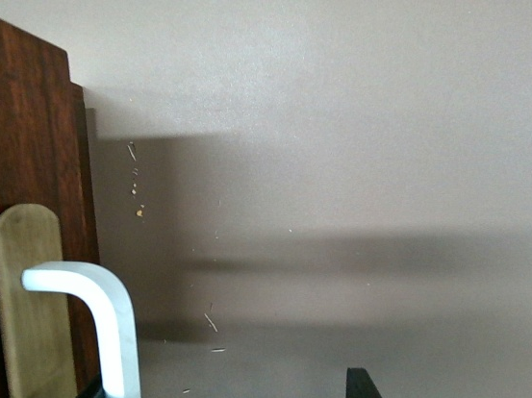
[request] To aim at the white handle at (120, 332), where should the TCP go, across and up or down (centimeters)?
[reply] 3.7 cm left, 3.3 cm up.
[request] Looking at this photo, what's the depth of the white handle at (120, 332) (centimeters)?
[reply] 12.6 cm.
